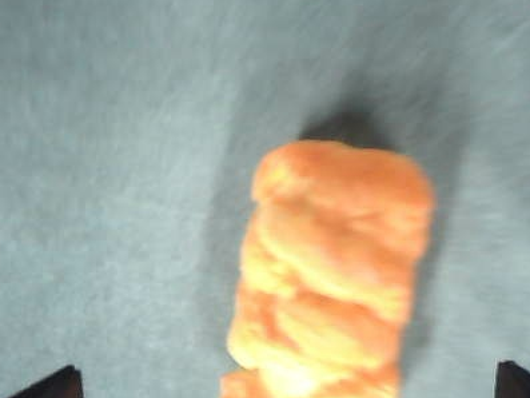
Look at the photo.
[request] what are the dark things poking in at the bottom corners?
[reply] they look like the tips of the gripper's fingers.
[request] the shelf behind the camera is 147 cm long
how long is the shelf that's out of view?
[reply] the shelf is 147 cm long.
[request] hmm, the bread at (x=325, y=307)... left of my hand or right?
[reply] Right
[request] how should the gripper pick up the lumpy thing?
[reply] gently, across its narrower sides
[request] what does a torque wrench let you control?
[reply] how tightly a bolt is turned
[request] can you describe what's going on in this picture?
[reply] a lumpy orange thing that looks a bit like a braided loaf is lying on a plain grey surface. it runs off the bottom of the view, and the picture is fairly blurry.
[request] What forward advance puts the fingertips level with the bread at (x=325, y=307)?
[reply] 62 mm
